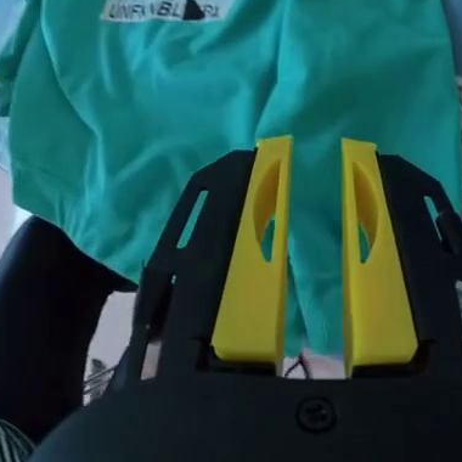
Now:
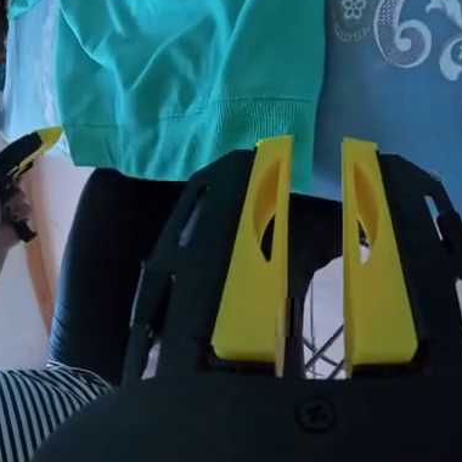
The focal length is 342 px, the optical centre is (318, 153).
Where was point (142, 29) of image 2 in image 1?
[138, 101]
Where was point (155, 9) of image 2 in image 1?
[159, 88]
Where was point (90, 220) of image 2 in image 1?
[24, 271]
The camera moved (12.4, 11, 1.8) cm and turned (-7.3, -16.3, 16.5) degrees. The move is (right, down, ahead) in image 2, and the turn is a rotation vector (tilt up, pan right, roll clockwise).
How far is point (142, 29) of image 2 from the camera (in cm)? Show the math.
Match in image 1: (138, 101)
Lens distortion: too large to triangulate
Estimated depth ≈ 43.1 cm
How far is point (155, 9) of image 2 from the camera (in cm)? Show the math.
Match in image 1: (159, 88)
Lens distortion: too large to triangulate
Estimated depth ≈ 41.7 cm
